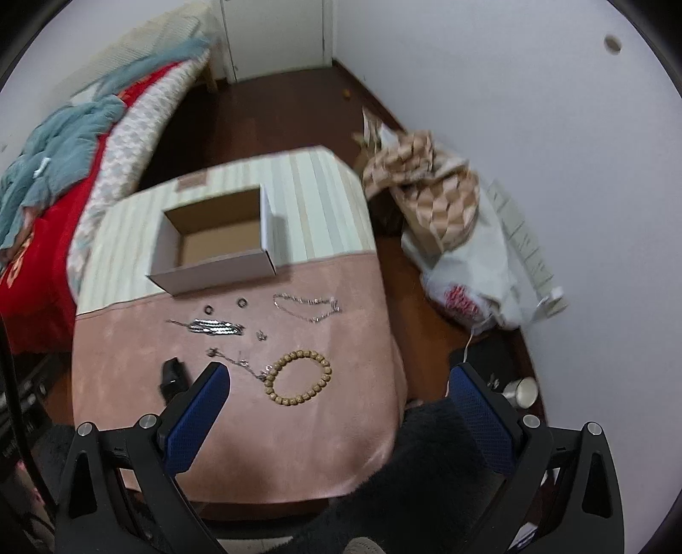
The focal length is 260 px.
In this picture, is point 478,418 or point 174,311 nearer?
point 478,418

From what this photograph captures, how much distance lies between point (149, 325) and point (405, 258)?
2.608ft

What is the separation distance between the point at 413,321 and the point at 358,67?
1746mm

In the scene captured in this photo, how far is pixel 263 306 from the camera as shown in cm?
35.4

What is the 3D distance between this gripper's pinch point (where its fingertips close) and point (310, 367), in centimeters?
20.7

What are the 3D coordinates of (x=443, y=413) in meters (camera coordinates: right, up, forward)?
(0.120, -0.143, 0.263)

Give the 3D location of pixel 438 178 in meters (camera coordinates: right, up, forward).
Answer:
(0.307, 0.345, 0.721)

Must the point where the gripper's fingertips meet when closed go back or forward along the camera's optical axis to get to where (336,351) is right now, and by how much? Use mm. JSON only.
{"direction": "forward", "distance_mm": 203}

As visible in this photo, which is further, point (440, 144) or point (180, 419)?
point (440, 144)

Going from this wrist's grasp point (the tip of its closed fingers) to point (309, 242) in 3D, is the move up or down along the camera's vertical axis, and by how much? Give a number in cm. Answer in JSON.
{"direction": "up", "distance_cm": 10.9}

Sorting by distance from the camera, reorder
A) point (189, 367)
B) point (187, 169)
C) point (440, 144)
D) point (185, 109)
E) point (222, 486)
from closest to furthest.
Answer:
1. point (222, 486)
2. point (189, 367)
3. point (440, 144)
4. point (187, 169)
5. point (185, 109)

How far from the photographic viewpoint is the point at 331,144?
3.898 feet

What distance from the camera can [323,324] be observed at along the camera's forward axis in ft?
1.135

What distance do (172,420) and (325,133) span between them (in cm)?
145.8

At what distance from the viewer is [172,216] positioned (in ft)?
1.169

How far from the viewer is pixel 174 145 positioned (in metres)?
1.229

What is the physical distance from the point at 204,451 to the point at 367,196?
734 millimetres

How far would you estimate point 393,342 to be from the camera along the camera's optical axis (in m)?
0.357

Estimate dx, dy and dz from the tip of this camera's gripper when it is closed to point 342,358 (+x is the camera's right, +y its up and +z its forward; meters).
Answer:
(0.004, -0.051, 0.199)

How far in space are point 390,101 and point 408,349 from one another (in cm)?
127.7

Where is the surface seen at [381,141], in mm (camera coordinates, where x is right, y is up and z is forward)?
(159, 554, 863)

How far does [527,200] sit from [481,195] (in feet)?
0.547

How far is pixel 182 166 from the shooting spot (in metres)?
1.134

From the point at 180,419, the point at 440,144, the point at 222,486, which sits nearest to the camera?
the point at 180,419

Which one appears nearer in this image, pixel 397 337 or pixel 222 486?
pixel 222 486

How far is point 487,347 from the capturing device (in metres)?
0.747

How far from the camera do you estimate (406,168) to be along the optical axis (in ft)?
2.385
